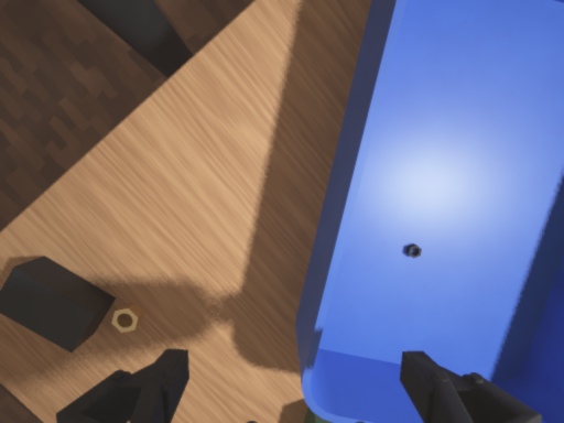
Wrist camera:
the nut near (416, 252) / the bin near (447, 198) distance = 1.9 in
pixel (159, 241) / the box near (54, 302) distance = 3.2 in
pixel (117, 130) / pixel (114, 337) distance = 6.8 in
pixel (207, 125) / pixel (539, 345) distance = 12.9 in
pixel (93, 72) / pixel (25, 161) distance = 18.5 in
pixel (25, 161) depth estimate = 44.3 in
